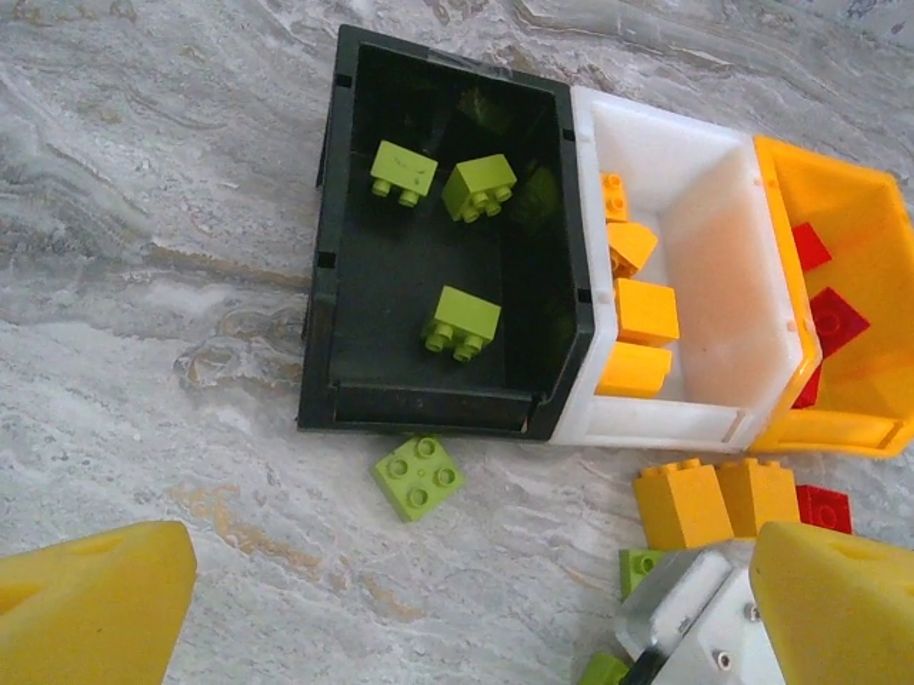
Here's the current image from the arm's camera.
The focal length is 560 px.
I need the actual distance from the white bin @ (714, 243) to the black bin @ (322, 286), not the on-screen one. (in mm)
The distance is about 245 mm.

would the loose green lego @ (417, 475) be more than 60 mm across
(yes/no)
no

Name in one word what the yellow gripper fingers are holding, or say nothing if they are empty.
Nothing

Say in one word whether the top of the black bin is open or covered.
Open

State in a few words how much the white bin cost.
Can't tell from the photo

